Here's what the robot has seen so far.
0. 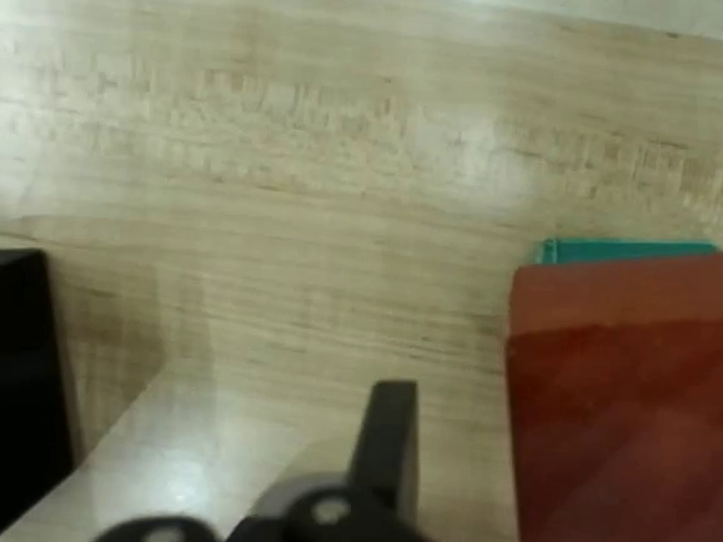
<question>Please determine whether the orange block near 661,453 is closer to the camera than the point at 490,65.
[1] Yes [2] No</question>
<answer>[1]</answer>
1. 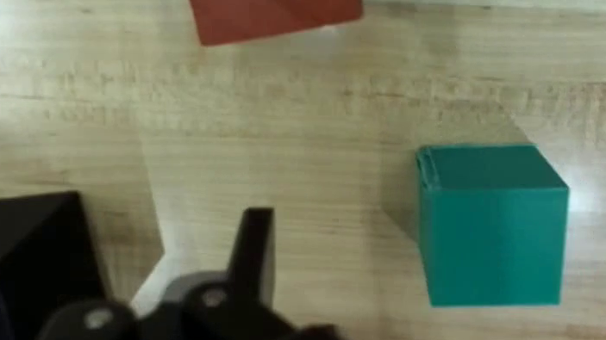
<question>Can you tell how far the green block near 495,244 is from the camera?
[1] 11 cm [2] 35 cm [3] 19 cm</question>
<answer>[3]</answer>
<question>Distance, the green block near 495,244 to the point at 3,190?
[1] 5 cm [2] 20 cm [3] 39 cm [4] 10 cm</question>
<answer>[2]</answer>
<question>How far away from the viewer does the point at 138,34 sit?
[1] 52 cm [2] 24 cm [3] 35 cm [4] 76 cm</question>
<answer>[2]</answer>
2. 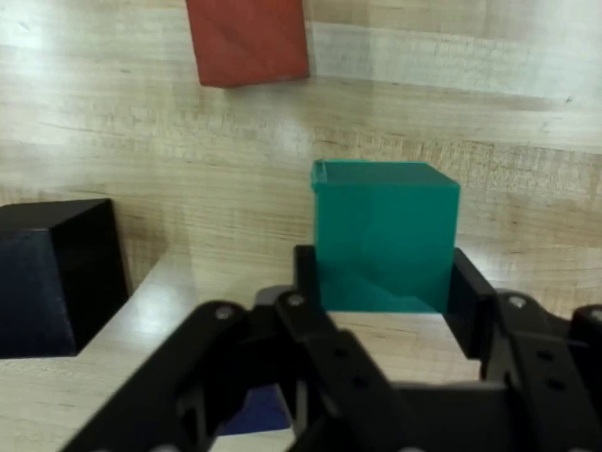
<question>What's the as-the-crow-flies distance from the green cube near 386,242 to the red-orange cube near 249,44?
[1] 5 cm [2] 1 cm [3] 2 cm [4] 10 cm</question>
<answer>[4]</answer>
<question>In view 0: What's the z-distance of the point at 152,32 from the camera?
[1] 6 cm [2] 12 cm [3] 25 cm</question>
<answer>[3]</answer>
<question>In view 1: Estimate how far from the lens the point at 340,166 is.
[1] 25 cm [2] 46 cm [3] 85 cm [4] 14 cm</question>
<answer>[1]</answer>
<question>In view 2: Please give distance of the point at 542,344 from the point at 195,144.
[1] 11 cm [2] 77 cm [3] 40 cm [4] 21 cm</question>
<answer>[4]</answer>
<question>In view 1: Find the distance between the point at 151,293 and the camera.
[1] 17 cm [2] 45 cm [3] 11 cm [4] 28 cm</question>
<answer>[4]</answer>
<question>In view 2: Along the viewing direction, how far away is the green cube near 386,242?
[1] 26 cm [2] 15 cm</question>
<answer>[2]</answer>
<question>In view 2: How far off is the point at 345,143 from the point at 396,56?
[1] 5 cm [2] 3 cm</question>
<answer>[1]</answer>
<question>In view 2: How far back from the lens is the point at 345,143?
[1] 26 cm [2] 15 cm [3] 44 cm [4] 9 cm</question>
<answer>[1]</answer>
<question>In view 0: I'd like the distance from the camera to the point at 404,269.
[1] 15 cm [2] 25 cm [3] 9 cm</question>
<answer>[2]</answer>
